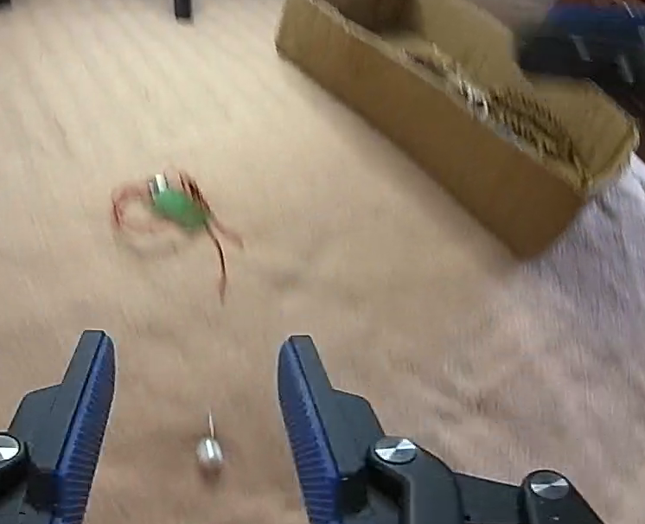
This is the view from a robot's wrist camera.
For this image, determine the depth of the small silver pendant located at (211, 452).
18.7 centimeters
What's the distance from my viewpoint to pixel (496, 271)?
30.4 centimeters
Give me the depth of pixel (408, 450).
8.5 centimeters
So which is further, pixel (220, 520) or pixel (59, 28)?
pixel (59, 28)
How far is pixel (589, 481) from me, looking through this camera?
23.1 centimeters
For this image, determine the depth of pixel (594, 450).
24.4 centimeters
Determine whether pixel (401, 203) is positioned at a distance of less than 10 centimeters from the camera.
no
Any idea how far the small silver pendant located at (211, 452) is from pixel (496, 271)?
19.5 centimeters
